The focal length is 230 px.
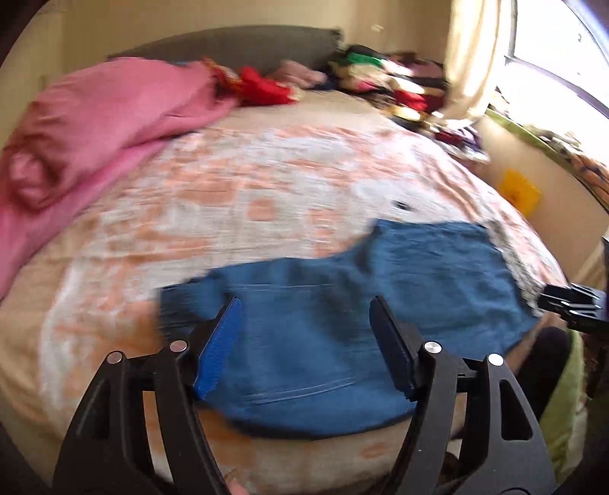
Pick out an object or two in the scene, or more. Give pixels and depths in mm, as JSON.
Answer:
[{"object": "pants", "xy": [343, 312], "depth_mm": 215}]

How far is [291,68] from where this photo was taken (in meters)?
1.334

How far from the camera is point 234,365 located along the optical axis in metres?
0.155

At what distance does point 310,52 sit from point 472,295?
2.115m

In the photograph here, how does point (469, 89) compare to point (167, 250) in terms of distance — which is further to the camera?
point (469, 89)

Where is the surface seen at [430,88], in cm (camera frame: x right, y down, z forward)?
(100.4, -122.2, 135.2)

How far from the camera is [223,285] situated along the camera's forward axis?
0.201 metres

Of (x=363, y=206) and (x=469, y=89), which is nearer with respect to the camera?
(x=363, y=206)

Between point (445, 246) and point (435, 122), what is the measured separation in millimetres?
1590

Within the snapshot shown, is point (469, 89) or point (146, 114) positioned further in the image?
point (469, 89)

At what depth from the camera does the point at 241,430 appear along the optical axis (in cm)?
14.1

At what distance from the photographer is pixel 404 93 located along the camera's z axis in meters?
1.382

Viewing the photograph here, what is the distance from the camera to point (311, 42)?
1.447 m

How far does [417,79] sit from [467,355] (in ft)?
6.436

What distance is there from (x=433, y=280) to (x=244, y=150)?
0.454 metres

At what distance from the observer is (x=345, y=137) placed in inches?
23.78

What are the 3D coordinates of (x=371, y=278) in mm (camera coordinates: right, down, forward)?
(73, 38, 245)

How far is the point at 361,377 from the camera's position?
0.178 m
